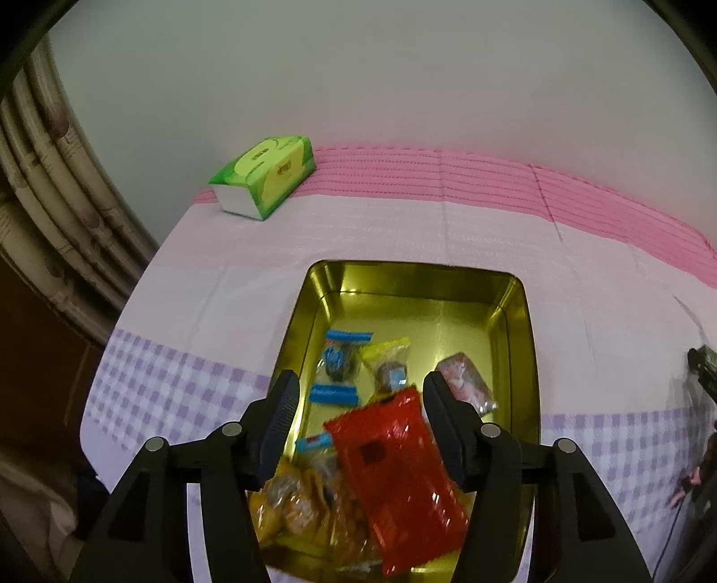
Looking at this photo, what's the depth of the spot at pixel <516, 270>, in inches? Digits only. 9.9
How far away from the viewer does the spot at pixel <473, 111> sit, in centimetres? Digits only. 31.4
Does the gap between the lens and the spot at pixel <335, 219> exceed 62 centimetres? No
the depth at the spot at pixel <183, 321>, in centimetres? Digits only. 26.7
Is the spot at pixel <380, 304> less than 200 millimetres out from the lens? No
